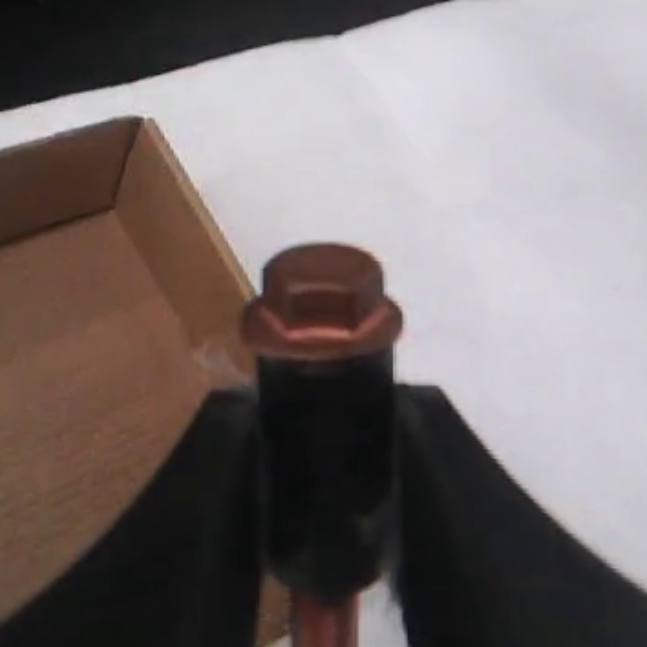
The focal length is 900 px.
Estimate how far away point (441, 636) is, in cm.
8.4
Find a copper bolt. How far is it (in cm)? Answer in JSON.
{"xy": [324, 307], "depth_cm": 10.0}
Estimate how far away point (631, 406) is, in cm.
31.7
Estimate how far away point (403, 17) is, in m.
0.390
